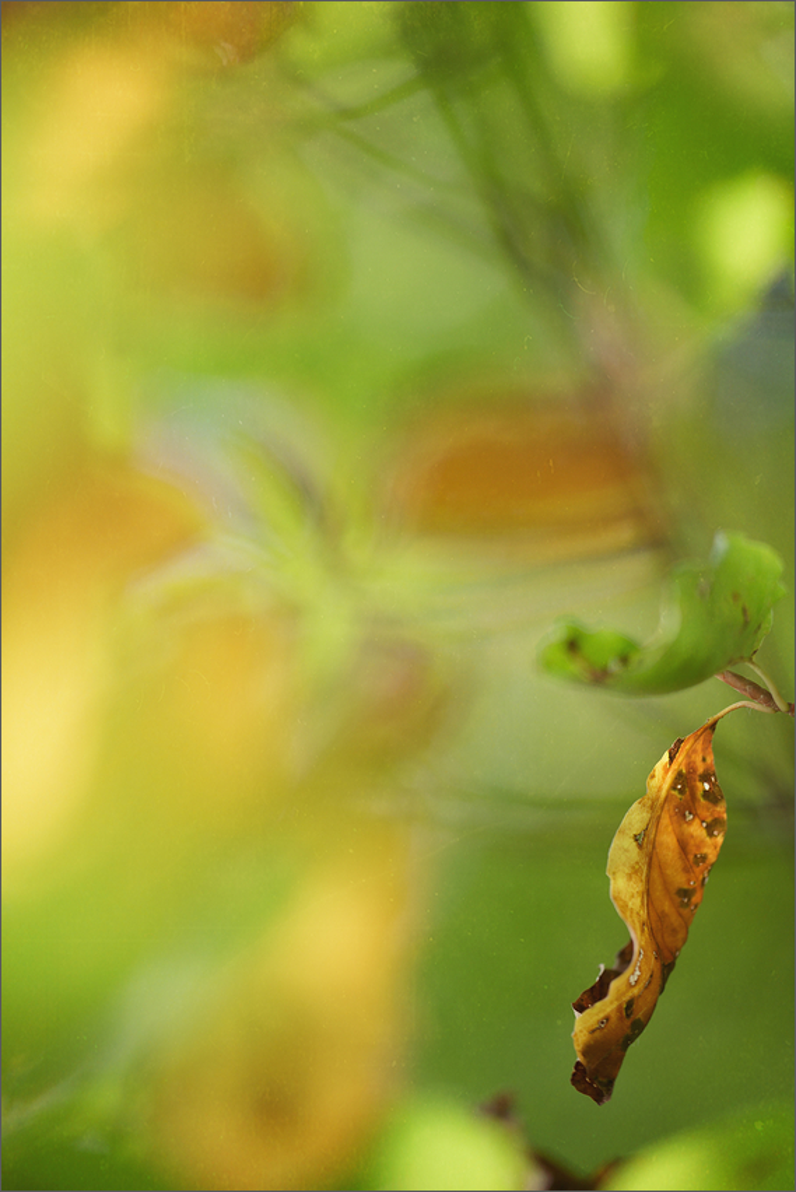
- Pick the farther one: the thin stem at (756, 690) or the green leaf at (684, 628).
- The thin stem.
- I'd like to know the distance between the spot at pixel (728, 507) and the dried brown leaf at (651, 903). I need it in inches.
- 3.0in.
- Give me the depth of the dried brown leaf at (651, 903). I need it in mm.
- 185mm.
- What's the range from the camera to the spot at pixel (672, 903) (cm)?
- 18.9cm.
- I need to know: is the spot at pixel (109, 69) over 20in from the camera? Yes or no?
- No.
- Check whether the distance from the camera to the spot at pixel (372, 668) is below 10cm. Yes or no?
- No.
